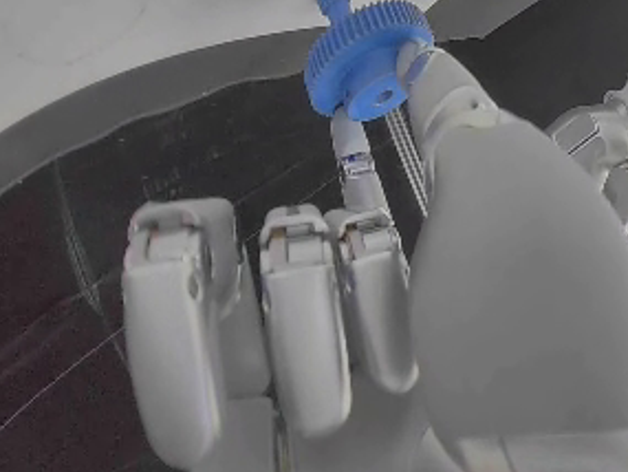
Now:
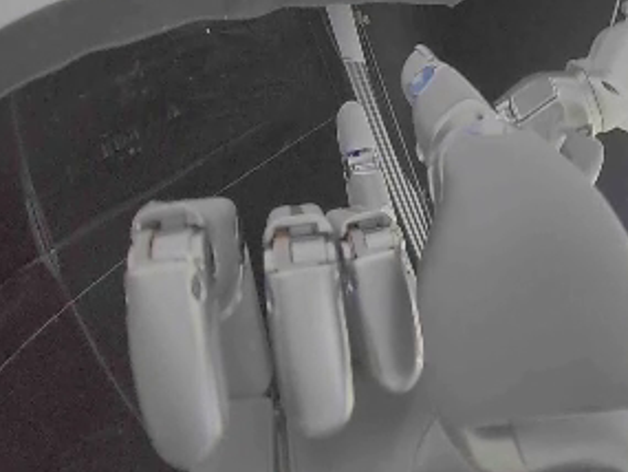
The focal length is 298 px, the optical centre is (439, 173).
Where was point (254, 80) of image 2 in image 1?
[291, 121]
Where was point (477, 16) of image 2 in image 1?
[508, 46]
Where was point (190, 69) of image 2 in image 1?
[229, 113]
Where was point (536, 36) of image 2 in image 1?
[569, 62]
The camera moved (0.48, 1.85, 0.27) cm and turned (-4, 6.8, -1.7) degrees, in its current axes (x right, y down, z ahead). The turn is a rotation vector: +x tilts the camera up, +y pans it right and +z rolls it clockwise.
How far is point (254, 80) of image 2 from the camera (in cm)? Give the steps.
Match in image 1: (291, 121)
Lens distortion: too large to triangulate
Depth ≈ 60.5 cm
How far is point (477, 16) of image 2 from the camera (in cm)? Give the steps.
Match in image 1: (508, 46)
Lens distortion: too large to triangulate
Depth ≈ 89.7 cm
